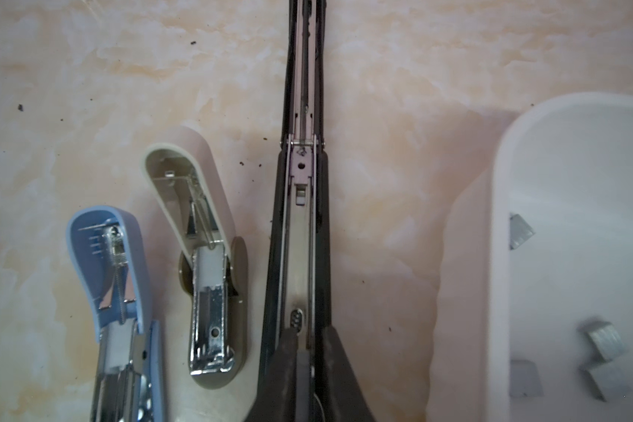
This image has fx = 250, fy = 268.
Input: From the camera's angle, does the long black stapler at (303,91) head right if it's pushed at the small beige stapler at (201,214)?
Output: no
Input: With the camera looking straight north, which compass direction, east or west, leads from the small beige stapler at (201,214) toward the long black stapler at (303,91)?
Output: east
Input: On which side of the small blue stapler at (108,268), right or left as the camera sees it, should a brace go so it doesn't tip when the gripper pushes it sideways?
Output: left
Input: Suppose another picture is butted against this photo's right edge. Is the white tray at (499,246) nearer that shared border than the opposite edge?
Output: yes
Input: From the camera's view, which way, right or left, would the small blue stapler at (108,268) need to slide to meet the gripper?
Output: right
